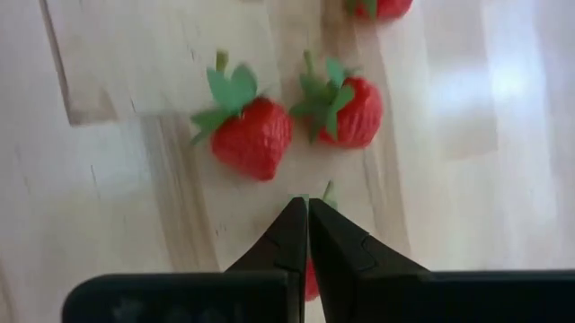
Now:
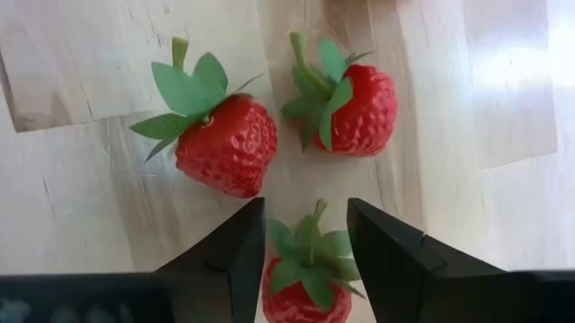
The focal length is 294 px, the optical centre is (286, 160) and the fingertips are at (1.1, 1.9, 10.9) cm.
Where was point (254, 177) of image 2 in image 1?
[277, 161]
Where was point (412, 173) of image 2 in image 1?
[392, 164]
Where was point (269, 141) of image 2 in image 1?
[288, 133]
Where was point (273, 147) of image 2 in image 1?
[290, 138]
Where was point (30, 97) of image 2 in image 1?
[83, 92]
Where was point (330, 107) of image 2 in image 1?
[334, 107]
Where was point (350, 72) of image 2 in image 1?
[349, 80]
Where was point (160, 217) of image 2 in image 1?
[189, 200]
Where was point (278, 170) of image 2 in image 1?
[287, 161]
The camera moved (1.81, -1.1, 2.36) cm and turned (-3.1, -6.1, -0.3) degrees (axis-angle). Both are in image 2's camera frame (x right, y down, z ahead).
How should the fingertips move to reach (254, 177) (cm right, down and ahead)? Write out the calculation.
Same point in image 1: (277, 161)
Lens distortion: small
Without the rotation = (277, 161) rotated by (3.1, 6.1, 0.3) degrees = (308, 145)
Shift in x = 308 - 254 = 54 px
Pixels from centre = 308 - 286 = 22 px
Depth = (focal length · move right - pixels from centre · move ahead) / shift = (294 · 1.81 - 22 · 2.36) / 54 = (532.14 - 51.92) / 54 = 480.22 / 54 = 8.9 cm
Right of the camera = (x - centre x) · depth / focal length = (254 - 286) · 8.9 / 294 = -1.0 cm
Down from the camera = (y - centre y) · depth / focal length = (177 - 160) · 8.9 / 294 = 0.5 cm
From the fingertips = (right, down, depth) - fingertips = (-1.0, 0.5, 8.9) - (1.1, 1.9, 10.9) = (-2.1, -1.4, -2.0) cm
If I closed now, would that point be between the fingertips? no
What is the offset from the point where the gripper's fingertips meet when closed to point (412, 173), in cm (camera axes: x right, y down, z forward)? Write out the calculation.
Same point in image 1: (392, 164)
Lens distortion: small
Without the rotation = (392, 164) rotated by (3.1, 6.1, 0.3) degrees = (429, 149)
Shift in y = 149 - 173 = -24 px
Pixels from centre = 149 - 160 = -11 px
Depth = (focal length · move down - pixels from centre · move ahead) / shift = (294 · (-1.1) - (-11) · 2.36) / (-24) = (-323.4 - (-25.96)) / (-24) = -297.44 / (-24) = 12.4 cm
Right of the camera = (x - centre x) · depth / focal length = (412 - 286) · 12.4 / 294 = 5.3 cm
Down from the camera = (y - centre y) · depth / focal length = (173 - 160) · 12.4 / 294 = 0.5 cm
From the fingertips = (right, down, depth) - fingertips = (5.3, 0.5, 12.4) - (1.1, 1.9, 10.9) = (4.2, -1.4, 1.5) cm
If I closed now, would that point be between the fingertips? no
